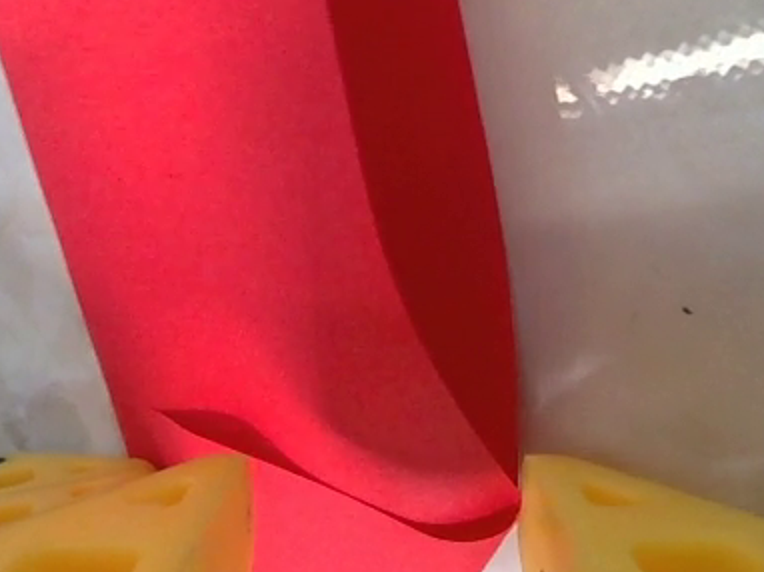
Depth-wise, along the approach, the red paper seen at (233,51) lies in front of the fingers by 33 mm.
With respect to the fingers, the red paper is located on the left.
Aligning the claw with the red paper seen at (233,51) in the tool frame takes 20 mm to the left and 44 mm up.
